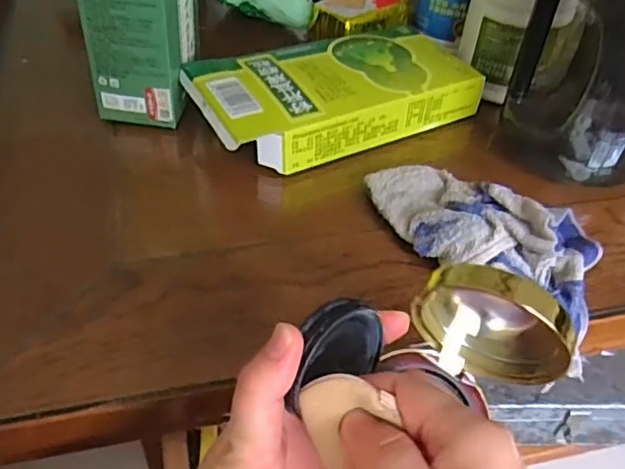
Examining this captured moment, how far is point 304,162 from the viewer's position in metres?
0.468

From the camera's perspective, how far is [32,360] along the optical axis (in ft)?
1.142

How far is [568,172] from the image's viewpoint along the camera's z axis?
48.9 cm

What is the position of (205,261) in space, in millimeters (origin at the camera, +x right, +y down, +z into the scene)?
(-73, 18, 412)

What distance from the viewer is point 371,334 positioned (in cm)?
28.3

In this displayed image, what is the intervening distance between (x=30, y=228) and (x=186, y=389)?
0.169 m

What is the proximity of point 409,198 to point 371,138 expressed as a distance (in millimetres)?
84

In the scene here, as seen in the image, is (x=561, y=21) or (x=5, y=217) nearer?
(x=5, y=217)

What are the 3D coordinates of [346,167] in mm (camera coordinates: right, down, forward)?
(28, -56, 502)

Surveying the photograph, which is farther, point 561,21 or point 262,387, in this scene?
point 561,21

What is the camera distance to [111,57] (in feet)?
1.512

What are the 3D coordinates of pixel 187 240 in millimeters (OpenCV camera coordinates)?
(-89, 4, 427)

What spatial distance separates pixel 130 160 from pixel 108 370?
8.13 inches

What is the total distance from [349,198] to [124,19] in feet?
0.695

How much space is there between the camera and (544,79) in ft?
1.655

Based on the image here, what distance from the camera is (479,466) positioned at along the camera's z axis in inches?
8.04

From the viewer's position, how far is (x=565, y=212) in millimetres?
438

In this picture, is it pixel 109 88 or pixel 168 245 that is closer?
pixel 168 245

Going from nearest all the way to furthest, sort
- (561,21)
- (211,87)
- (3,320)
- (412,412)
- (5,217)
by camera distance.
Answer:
(412,412) < (3,320) < (5,217) < (211,87) < (561,21)

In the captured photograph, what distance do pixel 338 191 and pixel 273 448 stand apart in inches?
10.65

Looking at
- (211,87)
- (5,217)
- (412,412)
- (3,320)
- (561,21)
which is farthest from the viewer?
(561,21)

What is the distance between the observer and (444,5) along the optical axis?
1.910 feet

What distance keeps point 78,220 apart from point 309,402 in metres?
0.253
